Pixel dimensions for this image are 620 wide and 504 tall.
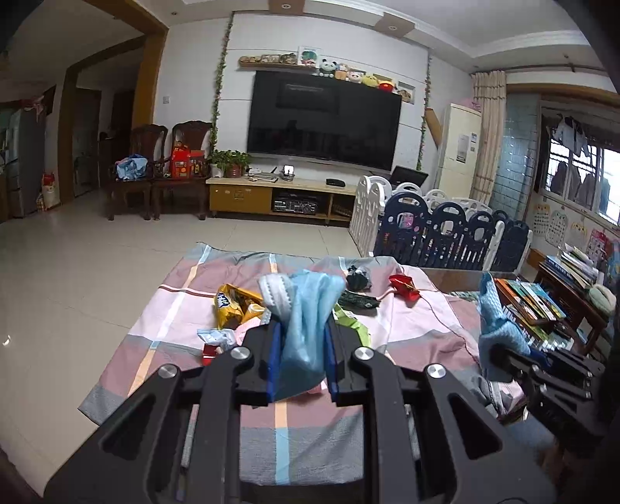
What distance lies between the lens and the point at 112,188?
1.944m

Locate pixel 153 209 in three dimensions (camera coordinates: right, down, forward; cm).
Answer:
(-155.7, -42.3, 215.1)

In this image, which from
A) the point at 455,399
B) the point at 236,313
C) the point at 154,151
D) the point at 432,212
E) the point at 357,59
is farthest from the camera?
the point at 154,151

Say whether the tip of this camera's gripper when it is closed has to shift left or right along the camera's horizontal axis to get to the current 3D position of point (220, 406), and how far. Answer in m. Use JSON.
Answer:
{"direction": "left", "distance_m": 0.021}

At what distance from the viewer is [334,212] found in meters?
2.412

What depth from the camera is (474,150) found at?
203.2 centimetres

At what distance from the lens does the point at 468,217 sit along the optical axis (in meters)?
1.599

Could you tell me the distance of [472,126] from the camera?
6.297 feet

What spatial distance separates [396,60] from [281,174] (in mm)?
2046

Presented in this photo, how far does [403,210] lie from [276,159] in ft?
5.141

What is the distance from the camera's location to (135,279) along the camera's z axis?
1249 millimetres

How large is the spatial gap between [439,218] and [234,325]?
5.351ft

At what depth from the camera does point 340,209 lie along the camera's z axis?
7.880 feet

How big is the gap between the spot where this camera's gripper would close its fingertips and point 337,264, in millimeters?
530

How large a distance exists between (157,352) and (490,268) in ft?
7.958

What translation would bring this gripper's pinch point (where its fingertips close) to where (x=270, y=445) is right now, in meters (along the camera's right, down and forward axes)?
(-0.036, 0.199, 0.081)

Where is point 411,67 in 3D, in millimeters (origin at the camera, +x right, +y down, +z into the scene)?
(1362, -2236, 2054)

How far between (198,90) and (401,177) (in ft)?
8.432

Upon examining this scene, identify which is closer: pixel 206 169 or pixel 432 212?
pixel 432 212

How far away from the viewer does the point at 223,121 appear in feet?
7.486

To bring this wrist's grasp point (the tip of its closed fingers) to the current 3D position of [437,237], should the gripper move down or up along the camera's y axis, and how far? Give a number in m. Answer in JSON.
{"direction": "up", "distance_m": 0.125}

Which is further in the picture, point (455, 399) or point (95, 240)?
point (95, 240)

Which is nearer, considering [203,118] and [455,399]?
[455,399]

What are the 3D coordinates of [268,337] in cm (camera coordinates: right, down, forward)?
(-1.3, 3.5, 9.0)

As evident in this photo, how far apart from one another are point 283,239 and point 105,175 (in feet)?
12.259

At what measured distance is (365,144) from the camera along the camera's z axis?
2444 millimetres

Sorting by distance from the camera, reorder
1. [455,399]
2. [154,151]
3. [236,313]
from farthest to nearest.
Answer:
[154,151] > [236,313] > [455,399]
